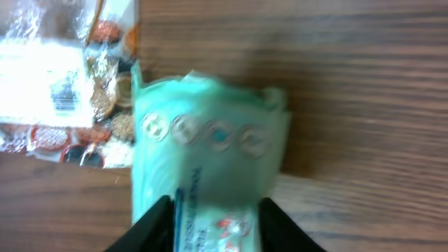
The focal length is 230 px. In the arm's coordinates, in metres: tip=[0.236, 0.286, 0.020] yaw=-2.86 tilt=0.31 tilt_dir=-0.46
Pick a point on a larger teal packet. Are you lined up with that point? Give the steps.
Larger teal packet: at (211, 119)
Spot straight below the gripper: (221, 208)
Gap right in the picture ≈ -0.005 m
Gap up in the picture ≈ 0.038 m
Picture right, in the arm's axes = (cos(yaw), sin(yaw)) = (cos(-2.86), sin(-2.86)) = (-0.961, -0.278)
Picture up, in the arm's axes = (-sin(yaw), cos(yaw)) = (0.278, -0.961)
Move = gap right × picture right + gap up × picture up = -0.005 × (-0.961, -0.278) + 0.038 × (0.278, -0.961) = (0.015, -0.035) m
New position = tip + move = (0.236, 0.286) + (0.015, -0.035) = (0.251, 0.251) m
Length of the move = √(0.015² + (-0.035)²) = 0.038 m
Lined up (within 0.02 m)? 0.038 ≥ 0.02, so no
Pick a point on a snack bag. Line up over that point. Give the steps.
Snack bag: at (106, 113)
Spot straight below the gripper: (221, 208)
Gap right in the picture ≈ -0.066 m
Gap up in the picture ≈ 0.035 m
Picture right, in the arm's axes = (cos(yaw), sin(yaw)) = (cos(-2.86), sin(-2.86)) = (-0.961, -0.278)
Picture up, in the arm's axes = (-sin(yaw), cos(yaw)) = (0.278, -0.961)
Move = gap right × picture right + gap up × picture up = -0.066 × (-0.961, -0.278) + 0.035 × (0.278, -0.961) = (0.073, -0.015) m
New position = tip + move = (0.236, 0.286) + (0.073, -0.015) = (0.309, 0.271) m
Length of the move = √(0.073² + (-0.015)²) = 0.075 m
Lined up to begin with (within 0.02 m)? 0.075 ≥ 0.02, so no
